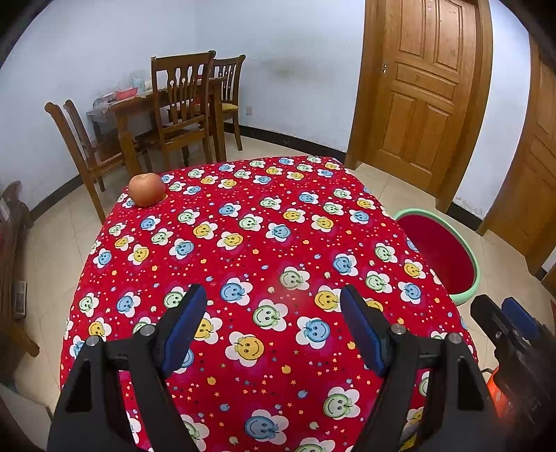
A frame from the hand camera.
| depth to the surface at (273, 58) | 1498 mm. |
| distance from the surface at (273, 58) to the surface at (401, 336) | 2161 mm. |
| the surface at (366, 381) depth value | 162 mm. |
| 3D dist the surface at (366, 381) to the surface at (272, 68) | 2179 mm. |
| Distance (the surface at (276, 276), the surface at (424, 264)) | 234 mm. |
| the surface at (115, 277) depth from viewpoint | 241 mm. |
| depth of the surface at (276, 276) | 260 mm. |
